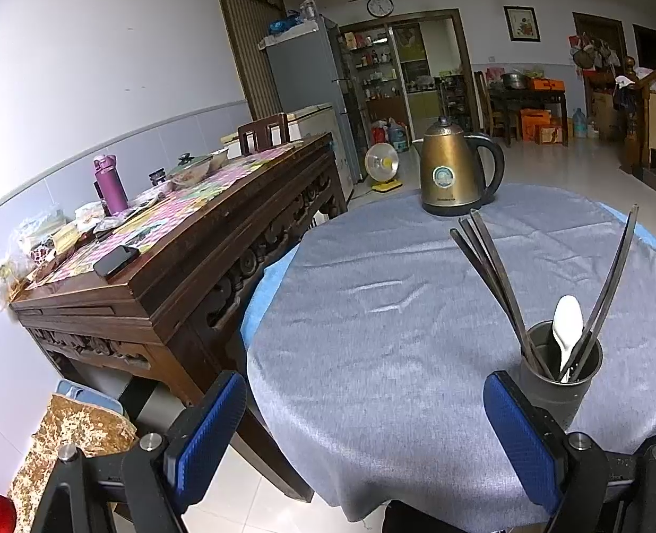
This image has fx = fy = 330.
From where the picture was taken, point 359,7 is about 139.0 inches away.
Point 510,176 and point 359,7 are 129.9 inches apart.
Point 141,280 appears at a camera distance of 15.4 inches.
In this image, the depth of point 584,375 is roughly 8.3 inches.
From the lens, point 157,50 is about 57.4 inches away.
